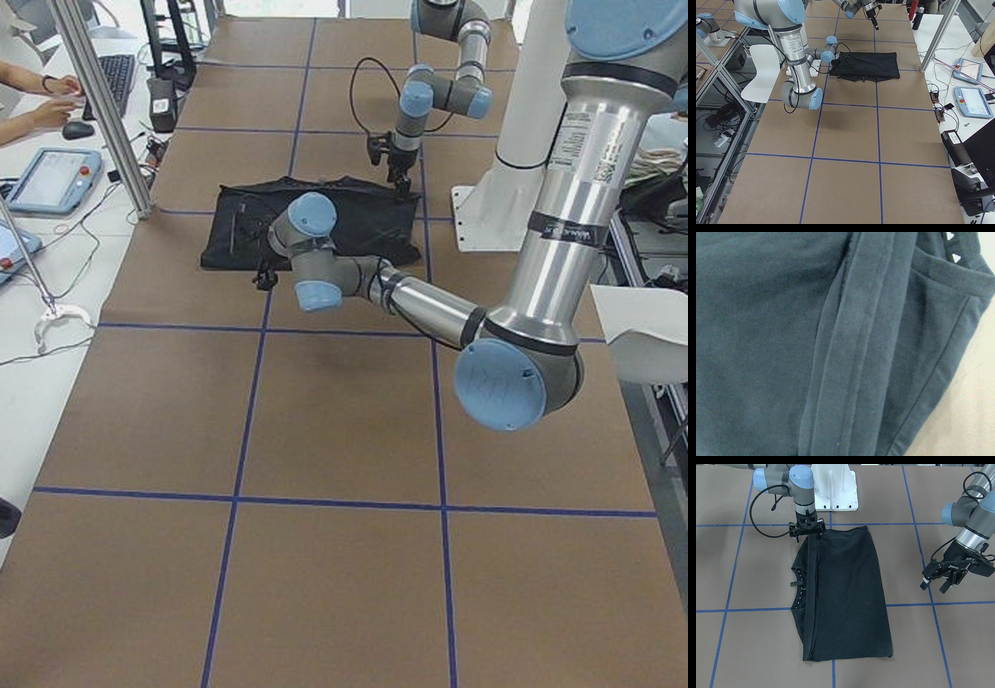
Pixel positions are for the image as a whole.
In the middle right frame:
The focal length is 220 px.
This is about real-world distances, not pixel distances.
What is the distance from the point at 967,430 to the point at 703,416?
167 millimetres

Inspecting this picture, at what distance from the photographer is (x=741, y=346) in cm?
13.3

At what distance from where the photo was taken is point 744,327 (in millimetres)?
132

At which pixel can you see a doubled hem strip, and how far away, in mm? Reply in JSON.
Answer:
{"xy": [859, 349], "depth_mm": 137}

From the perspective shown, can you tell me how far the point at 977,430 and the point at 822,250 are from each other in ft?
0.519

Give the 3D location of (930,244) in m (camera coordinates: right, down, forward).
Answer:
(0.059, -0.070, 0.152)

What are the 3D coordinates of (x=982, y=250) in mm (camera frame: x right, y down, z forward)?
(103, -70, 162)

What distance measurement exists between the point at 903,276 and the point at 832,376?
0.081m

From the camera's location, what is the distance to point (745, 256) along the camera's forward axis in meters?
0.129

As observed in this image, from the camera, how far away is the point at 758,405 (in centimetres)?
13.3

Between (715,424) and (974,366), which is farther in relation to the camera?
(974,366)

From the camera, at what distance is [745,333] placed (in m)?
0.133

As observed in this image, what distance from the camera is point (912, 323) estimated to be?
0.480ft

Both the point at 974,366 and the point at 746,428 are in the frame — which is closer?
the point at 746,428

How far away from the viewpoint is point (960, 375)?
0.150 m

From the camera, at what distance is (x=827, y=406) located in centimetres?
13.3

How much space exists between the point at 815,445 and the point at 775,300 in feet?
0.304
